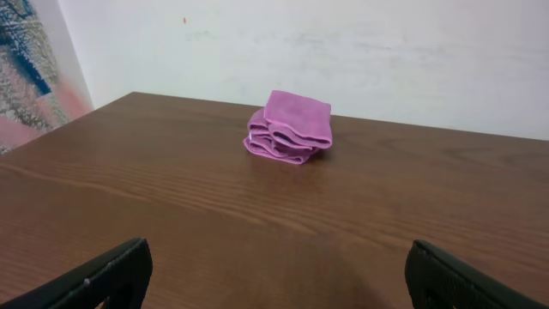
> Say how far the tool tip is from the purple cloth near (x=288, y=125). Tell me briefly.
Distance is 0.328 m.
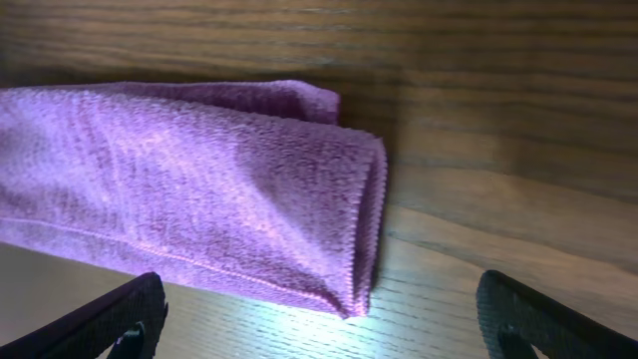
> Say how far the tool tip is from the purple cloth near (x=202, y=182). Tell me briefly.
Distance is 0.081 m.
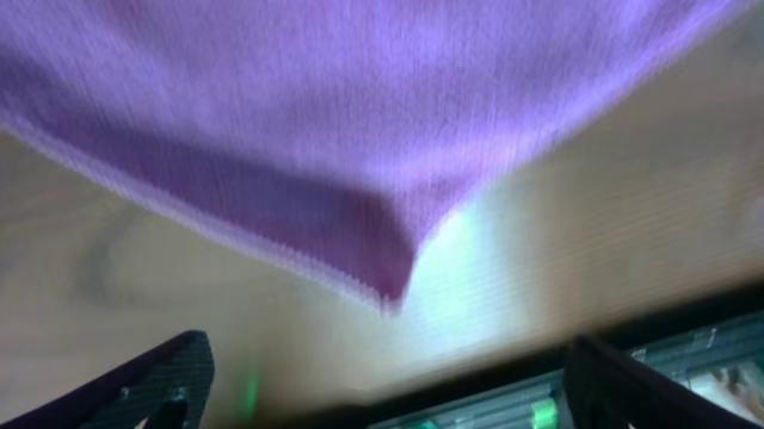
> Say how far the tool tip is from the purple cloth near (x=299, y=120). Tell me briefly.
Distance is 0.092 m.
